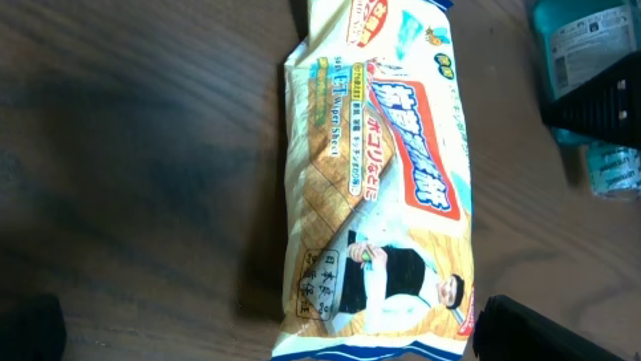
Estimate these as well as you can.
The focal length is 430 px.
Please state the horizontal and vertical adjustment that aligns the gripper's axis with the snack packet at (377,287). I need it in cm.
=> 4.4 cm right, then 4.4 cm down
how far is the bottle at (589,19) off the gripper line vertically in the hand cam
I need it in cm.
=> 3.0 cm up
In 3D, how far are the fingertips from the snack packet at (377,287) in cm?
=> 8.6 cm
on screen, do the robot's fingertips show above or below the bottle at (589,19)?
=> below
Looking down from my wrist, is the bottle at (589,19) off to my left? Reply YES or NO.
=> NO
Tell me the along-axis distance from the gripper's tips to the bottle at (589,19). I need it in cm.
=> 27.2 cm
